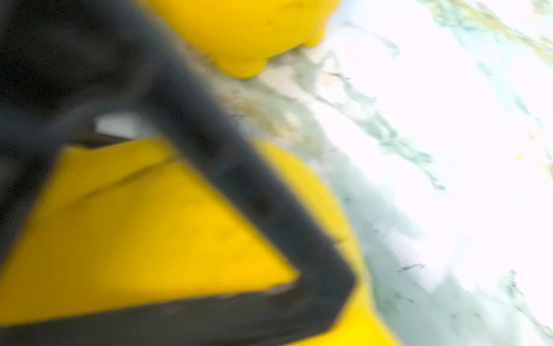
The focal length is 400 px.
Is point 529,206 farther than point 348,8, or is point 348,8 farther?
point 348,8

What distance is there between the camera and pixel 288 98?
0.24 m

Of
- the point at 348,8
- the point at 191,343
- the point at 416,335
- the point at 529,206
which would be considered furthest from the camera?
the point at 348,8

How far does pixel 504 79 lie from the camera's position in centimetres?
28.6

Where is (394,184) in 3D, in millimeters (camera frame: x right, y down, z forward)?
(71, 6, 228)

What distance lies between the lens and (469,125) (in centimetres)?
26.0

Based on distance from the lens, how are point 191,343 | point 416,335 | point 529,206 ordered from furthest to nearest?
point 529,206
point 416,335
point 191,343

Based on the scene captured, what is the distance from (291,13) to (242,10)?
2.5cm

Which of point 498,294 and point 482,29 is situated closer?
point 498,294

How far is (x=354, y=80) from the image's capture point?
260mm

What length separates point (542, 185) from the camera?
0.24m

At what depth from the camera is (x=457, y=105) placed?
0.27m

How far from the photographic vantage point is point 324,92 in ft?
0.82

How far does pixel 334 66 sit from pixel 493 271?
154 millimetres

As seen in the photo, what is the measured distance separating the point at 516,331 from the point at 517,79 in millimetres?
187

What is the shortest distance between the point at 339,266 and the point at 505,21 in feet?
1.08

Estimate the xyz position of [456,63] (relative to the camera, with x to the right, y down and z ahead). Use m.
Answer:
(0.137, -0.078, 0.285)

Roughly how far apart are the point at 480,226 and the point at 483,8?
0.654 feet

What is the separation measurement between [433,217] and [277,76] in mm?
122

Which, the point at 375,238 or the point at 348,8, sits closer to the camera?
the point at 375,238

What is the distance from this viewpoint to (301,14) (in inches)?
8.28

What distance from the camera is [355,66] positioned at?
0.27m

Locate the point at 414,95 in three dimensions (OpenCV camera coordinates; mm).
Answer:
(96, -49, 263)
